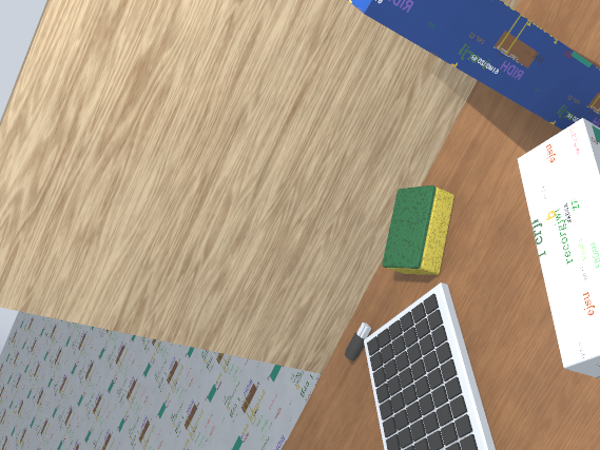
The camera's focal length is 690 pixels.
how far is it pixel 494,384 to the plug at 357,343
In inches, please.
7.9
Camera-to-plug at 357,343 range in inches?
31.6
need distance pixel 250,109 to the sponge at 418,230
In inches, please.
14.4
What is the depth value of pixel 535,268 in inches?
25.1
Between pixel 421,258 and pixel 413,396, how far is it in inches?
5.6
